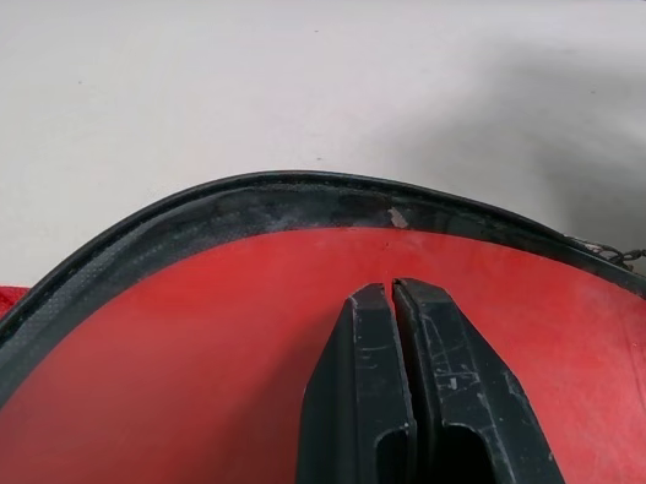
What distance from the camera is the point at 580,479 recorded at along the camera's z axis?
3.62 inches

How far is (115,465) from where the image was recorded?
0.09 metres

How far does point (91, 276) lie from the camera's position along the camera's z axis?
0.358 ft

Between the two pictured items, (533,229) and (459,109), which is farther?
(459,109)

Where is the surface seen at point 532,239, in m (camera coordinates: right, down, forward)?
(0.060, -0.001, 0.134)

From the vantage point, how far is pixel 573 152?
0.21 metres

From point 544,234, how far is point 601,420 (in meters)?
0.05

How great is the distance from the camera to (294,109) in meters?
0.22

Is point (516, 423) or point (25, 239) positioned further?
point (25, 239)

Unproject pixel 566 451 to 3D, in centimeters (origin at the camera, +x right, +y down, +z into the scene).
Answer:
(5.0, 4.3, 9.6)

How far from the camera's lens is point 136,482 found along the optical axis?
8.6 centimetres

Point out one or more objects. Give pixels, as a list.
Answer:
- chain (619,255)

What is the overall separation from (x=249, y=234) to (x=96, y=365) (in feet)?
0.16

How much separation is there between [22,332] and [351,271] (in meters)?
0.07

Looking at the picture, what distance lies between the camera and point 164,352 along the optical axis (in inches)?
3.95

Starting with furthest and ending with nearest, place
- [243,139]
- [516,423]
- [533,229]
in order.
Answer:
[243,139], [533,229], [516,423]

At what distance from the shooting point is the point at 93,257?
0.366 ft

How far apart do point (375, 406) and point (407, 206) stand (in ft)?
0.28
